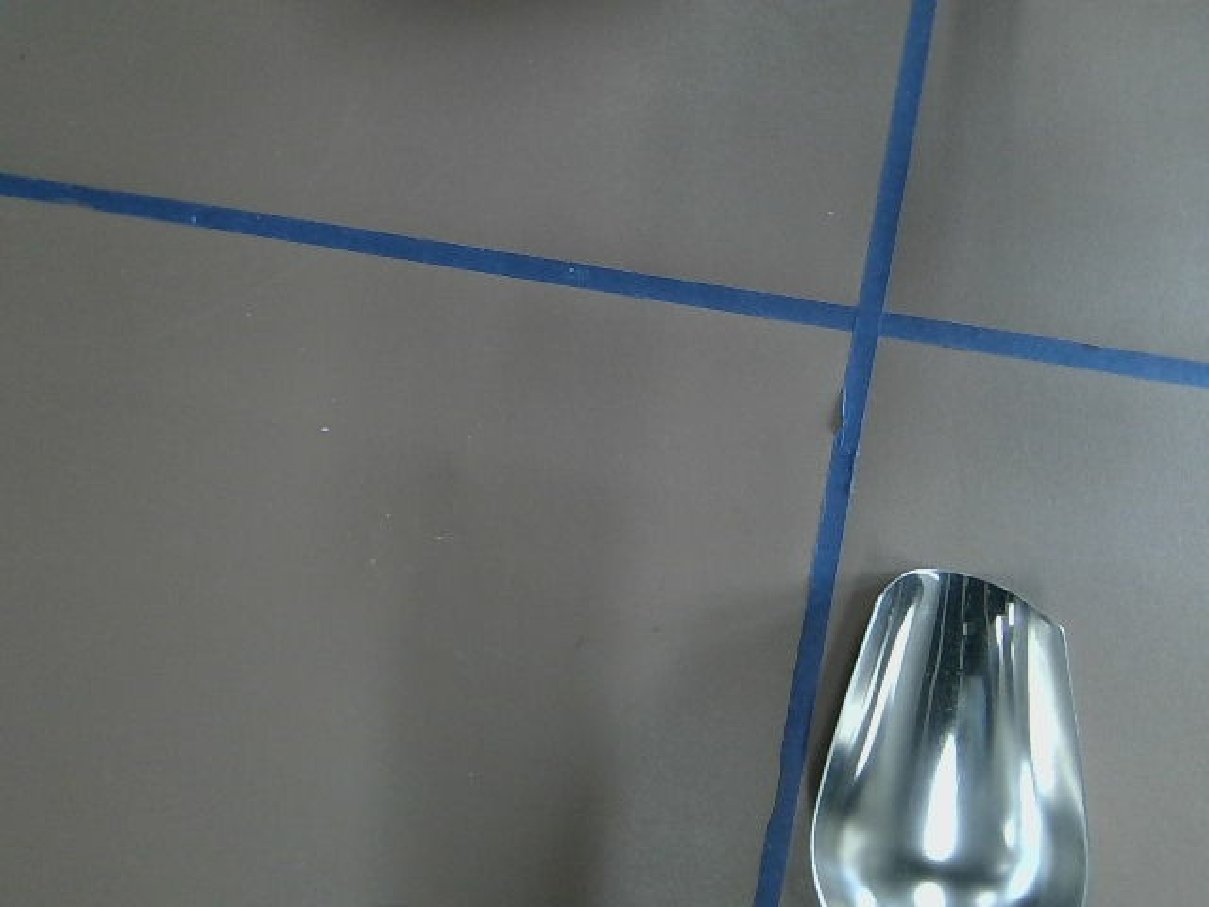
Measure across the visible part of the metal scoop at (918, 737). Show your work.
Physical size ≈ 9.3 cm
Edge pixels: (834, 737), (1075, 737)
Size in the image = 1075 − 834 = 241 px
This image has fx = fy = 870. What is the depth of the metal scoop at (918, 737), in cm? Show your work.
Depth = focal length × physical size / size in the image = 870 × 9.3 / 241 = 33.6 cm
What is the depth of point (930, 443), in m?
0.349
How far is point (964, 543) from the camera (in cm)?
34.8
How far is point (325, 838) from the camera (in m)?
0.363
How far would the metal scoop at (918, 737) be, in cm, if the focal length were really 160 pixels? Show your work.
Depth = focal length × physical size / size in the image = 160 × 9.3 / 241 = 6.2 cm
